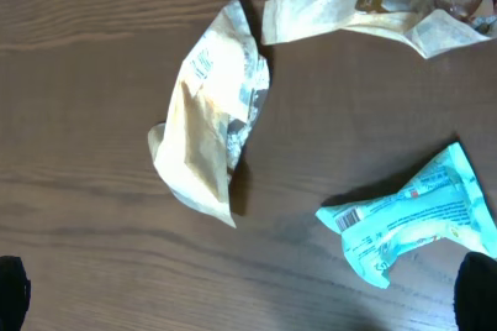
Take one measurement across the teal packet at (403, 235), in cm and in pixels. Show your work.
True size ~ 11.2 cm
Edges: (350, 262), (484, 197)
Size in the image = sqrt((484 - 350)**2 + (262 - 197)**2) = 149 px
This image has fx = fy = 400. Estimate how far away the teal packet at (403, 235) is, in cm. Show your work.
Depth = focal length * true size / size in the image = 400 * 11.2 / 149 = 30.1 cm
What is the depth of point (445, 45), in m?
0.305
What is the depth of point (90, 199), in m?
0.507
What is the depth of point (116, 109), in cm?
49.2
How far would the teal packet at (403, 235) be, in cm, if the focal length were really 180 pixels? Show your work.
Depth = focal length * true size / size in the image = 180 * 11.2 / 149 = 13.5 cm
